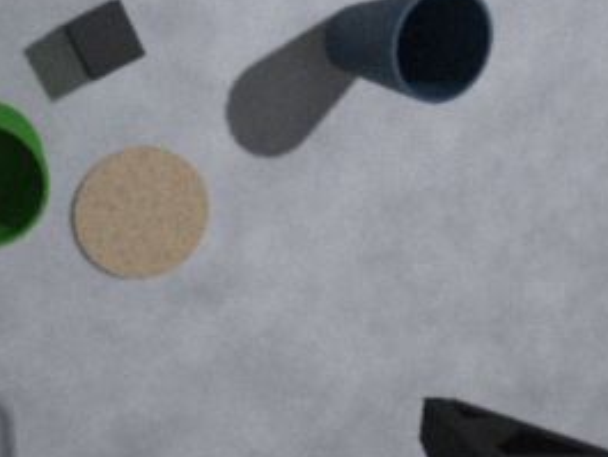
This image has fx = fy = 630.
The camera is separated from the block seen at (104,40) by 14.4 inches.
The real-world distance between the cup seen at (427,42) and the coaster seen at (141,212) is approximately 9.1 inches.
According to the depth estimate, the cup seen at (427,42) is 17.6 inches from the camera.
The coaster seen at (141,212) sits 17.5 inches from the camera.
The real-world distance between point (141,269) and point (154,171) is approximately 3.0 inches.
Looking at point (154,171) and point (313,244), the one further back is point (313,244).
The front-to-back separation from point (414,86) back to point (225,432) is 4.5 inches.
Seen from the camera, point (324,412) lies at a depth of 22.9 inches.
